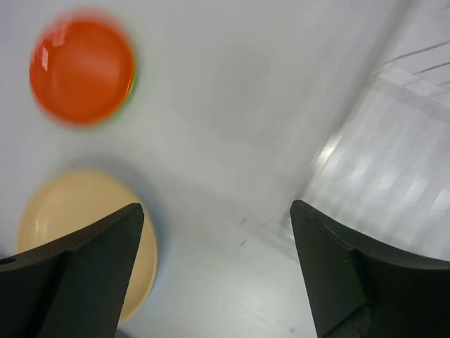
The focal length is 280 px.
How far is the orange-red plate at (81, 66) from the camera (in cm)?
41.6
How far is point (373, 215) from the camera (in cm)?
33.7
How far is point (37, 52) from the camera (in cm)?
40.0
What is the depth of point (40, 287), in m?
0.069
